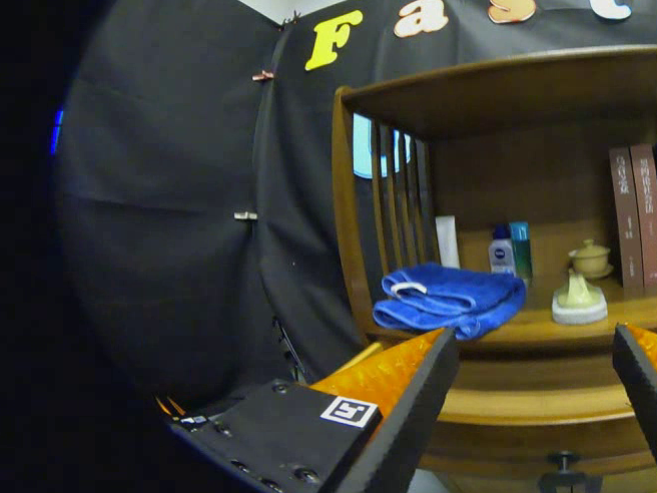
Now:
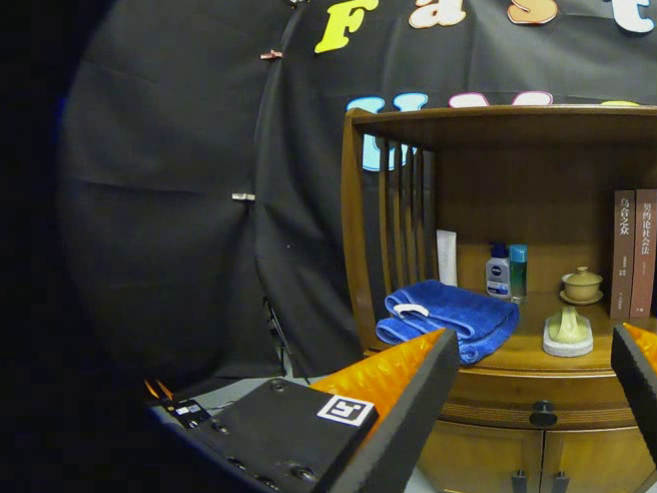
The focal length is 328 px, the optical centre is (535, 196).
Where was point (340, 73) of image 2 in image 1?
[331, 87]
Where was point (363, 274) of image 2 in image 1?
[357, 256]
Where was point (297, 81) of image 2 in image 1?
[291, 99]
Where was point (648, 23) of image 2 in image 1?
[625, 9]
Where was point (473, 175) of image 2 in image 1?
[467, 161]
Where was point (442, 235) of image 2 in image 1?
[441, 222]
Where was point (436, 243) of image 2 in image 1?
[435, 232]
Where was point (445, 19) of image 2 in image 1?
[428, 26]
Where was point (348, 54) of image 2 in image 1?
[337, 69]
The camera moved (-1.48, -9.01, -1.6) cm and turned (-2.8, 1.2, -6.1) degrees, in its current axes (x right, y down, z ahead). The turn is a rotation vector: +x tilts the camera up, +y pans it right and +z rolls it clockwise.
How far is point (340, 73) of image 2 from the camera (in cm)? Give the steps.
Same point in image 1: (331, 87)
Lens distortion: too large to triangulate
Estimated depth ≈ 107.8 cm
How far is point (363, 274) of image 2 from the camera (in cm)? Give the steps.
Same point in image 1: (357, 256)
Lens distortion: too large to triangulate
Estimated depth ≈ 40.2 cm
